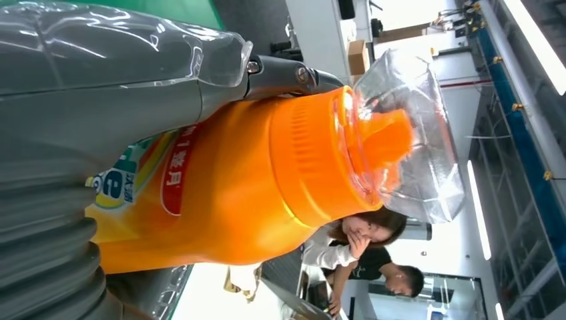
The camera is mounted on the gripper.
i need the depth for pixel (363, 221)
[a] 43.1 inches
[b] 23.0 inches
[a] 43.1 inches

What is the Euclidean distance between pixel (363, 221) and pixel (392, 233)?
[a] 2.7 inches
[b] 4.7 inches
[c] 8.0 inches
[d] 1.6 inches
[b] 4.7 inches

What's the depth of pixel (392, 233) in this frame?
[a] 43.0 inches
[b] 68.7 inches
[a] 43.0 inches

